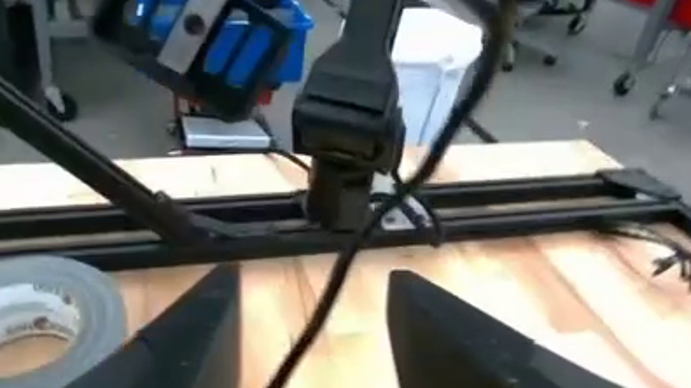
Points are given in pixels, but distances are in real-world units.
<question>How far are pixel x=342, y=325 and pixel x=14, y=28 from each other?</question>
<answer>238.5cm</answer>
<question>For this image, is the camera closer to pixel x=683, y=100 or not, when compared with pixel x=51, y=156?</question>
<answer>No</answer>
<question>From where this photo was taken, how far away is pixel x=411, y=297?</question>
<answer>9.3cm</answer>
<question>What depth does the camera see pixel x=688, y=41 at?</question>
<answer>331.3cm</answer>
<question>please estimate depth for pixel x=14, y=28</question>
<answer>220.4cm</answer>
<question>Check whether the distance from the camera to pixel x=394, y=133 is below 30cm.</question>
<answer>No</answer>
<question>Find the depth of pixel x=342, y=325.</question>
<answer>43.9cm</answer>
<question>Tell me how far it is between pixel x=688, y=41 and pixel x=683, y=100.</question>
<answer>32.5cm</answer>
